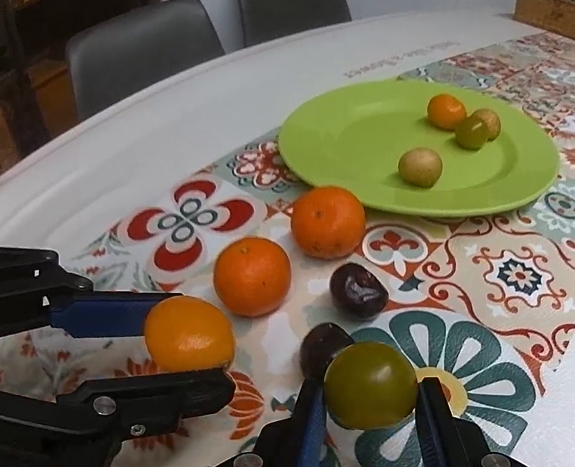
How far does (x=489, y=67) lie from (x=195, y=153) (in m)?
0.409

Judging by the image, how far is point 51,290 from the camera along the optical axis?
5.17 inches

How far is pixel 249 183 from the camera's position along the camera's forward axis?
293mm

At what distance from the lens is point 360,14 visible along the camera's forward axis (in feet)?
4.315

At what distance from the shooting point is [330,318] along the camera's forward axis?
0.189m

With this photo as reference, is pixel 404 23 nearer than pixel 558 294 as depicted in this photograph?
No

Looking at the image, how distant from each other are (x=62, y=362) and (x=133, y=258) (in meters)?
0.083

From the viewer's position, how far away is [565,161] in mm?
271

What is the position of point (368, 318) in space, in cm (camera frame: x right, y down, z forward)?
(3.7, 3.9, 17.5)

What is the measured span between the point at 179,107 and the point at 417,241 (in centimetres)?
34.8

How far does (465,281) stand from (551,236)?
78 millimetres

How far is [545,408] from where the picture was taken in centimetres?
13.2

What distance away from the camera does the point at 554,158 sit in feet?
0.782

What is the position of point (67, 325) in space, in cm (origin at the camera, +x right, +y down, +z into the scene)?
(-8.7, 3.2, 13.3)

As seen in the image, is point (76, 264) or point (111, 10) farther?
point (111, 10)

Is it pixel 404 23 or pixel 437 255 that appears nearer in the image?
pixel 437 255

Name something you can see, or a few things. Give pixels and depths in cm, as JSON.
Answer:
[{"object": "green plum", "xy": [371, 385], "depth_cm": 10.4}]

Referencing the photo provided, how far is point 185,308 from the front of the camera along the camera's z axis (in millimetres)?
135
